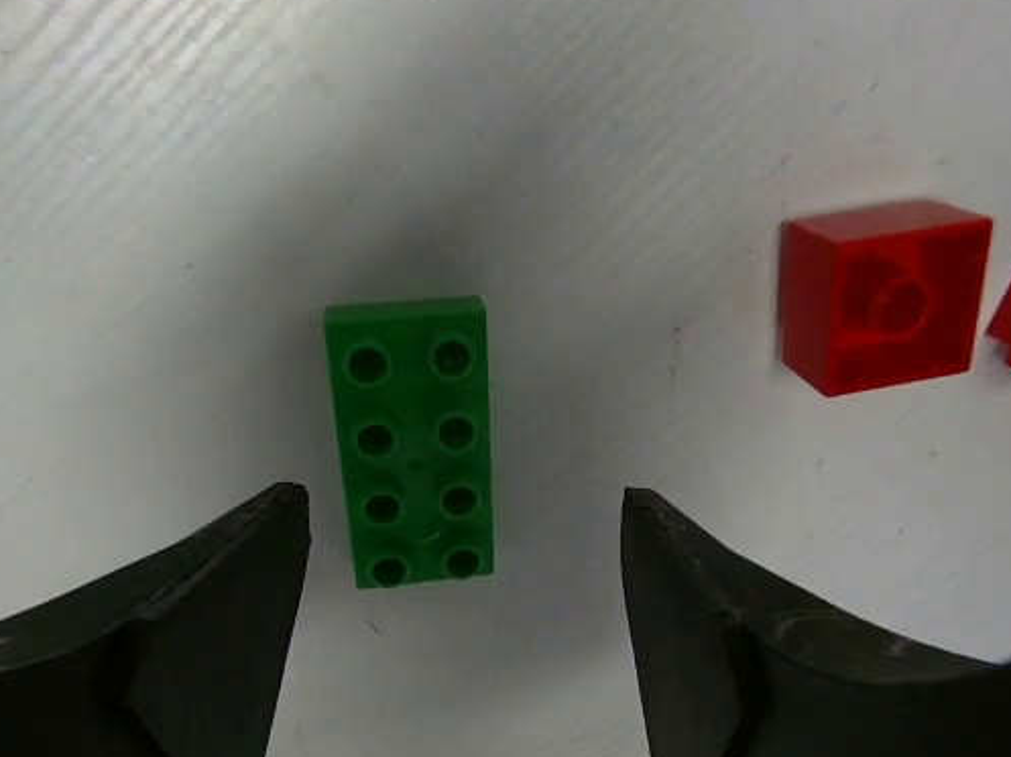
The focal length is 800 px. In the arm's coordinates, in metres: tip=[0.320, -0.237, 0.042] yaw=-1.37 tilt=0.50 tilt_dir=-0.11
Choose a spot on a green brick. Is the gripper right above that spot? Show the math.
Green brick: at (407, 363)
Spot straight below the gripper: (450, 463)
Offset right in the image: about -0.007 m
Offset up in the image: about 0.022 m
Image right, in the arm's axes = (cos(yaw), sin(yaw)) = (cos(-1.37), sin(-1.37)) = (0.199, -0.980)
Image up, in the arm's axes = (-sin(yaw), cos(yaw)) = (0.980, 0.199)
Move = offset right * image right + offset up * image up = -0.007 * (0.199, -0.980) + 0.022 * (0.980, 0.199) = (0.020, 0.011) m
Target = tip + move = (0.320, -0.237) + (0.020, 0.011) = (0.340, -0.226) m
Distance to move = sqrt(0.020^2 + 0.011^2) = 0.023 m
Lined up (within 0.02 m)? 0.023 >= 0.02, so no
